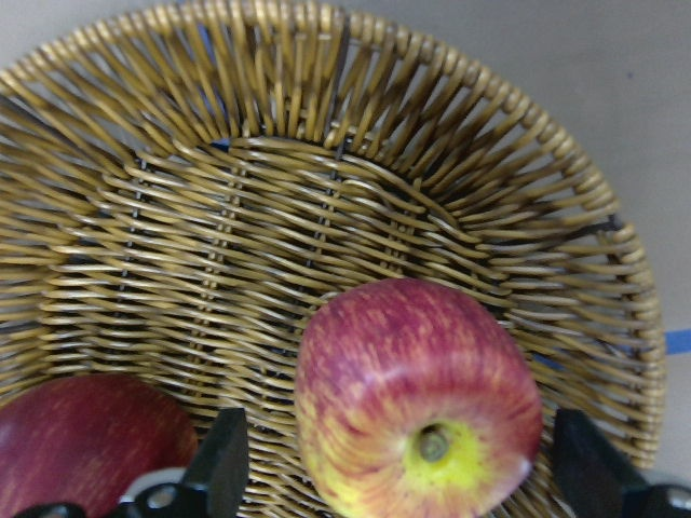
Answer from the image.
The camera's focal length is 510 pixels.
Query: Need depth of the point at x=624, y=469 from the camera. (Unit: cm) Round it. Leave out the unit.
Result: 11
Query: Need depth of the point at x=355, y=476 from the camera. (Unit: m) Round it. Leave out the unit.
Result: 0.14
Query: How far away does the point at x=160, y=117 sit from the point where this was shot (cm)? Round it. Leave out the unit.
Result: 17
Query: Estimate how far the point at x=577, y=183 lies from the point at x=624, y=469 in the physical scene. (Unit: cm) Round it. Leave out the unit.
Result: 8
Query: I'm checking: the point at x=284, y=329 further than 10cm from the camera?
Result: Yes
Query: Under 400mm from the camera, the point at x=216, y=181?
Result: Yes
